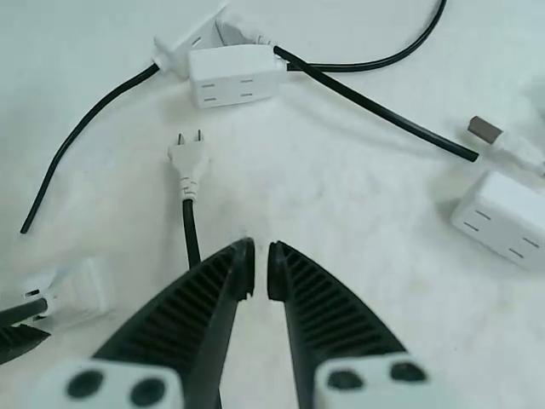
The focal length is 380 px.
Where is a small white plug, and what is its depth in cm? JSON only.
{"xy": [188, 157], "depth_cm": 21.7}
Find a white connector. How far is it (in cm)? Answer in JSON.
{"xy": [500, 212], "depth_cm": 16.6}
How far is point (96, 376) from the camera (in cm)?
7.4
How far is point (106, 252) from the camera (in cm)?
20.7
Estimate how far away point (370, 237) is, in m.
0.195
